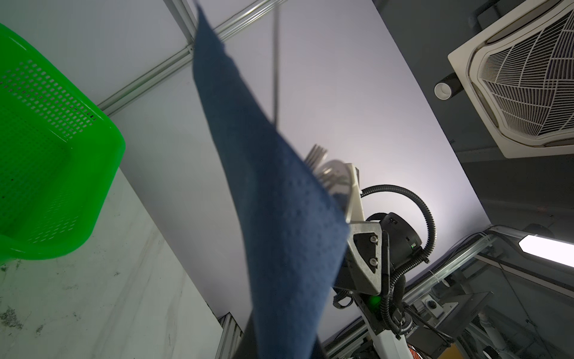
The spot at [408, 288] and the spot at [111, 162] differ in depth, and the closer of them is the spot at [111, 162].
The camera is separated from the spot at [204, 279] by 68.0 cm.
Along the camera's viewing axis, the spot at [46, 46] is 46.7 cm out.
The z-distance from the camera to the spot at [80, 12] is 45.4 cm.
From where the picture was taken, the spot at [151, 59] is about 61.6 cm away.
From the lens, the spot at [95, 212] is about 31.0 cm away.
